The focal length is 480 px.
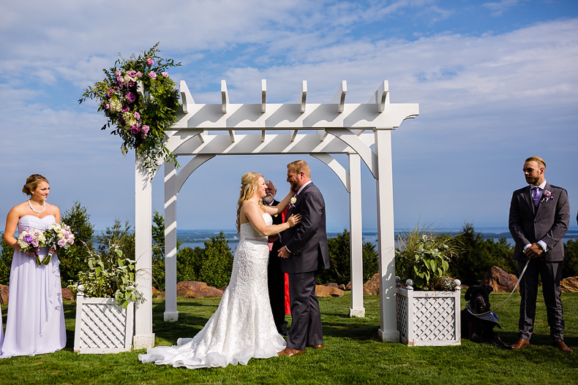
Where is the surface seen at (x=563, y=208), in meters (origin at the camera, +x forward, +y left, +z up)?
(5.21, -3.00, -0.18)

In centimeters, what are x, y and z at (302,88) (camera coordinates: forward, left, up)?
(560, -16, 123)

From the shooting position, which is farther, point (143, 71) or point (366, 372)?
point (143, 71)

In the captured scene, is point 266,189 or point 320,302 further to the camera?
point 320,302

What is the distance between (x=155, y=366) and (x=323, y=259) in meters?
2.06

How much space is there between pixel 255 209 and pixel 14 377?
276 centimetres

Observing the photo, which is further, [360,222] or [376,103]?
[360,222]

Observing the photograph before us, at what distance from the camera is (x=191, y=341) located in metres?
5.22

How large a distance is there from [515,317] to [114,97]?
21.2ft

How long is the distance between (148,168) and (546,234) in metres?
4.55

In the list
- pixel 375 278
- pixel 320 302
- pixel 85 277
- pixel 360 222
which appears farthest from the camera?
pixel 375 278

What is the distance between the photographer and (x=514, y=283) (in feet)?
34.6

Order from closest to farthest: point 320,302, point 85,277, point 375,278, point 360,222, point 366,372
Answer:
point 366,372 → point 85,277 → point 360,222 → point 320,302 → point 375,278

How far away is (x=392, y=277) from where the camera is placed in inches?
232

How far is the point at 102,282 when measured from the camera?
17.7 ft

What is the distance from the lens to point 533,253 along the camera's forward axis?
16.8 feet

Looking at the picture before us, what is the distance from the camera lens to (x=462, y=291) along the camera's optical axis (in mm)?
10734

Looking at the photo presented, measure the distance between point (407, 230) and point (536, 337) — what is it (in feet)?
6.60

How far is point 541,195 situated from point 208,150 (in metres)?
4.74

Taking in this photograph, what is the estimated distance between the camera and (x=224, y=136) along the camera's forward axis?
7648 mm

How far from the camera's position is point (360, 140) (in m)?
5.98

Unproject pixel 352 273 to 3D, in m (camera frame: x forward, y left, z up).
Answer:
(7.77, -1.03, -1.32)

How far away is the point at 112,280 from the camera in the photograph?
5.46m
